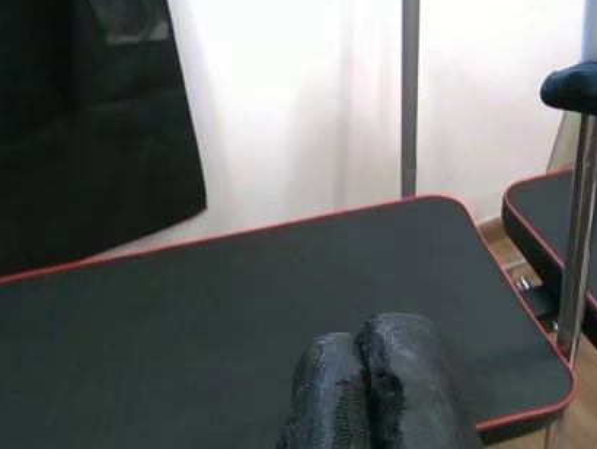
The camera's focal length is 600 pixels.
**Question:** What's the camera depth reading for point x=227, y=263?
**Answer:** 58.0 cm.

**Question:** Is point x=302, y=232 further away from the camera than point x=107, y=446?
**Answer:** Yes.

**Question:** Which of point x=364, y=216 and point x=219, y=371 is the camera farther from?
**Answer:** Point x=364, y=216.

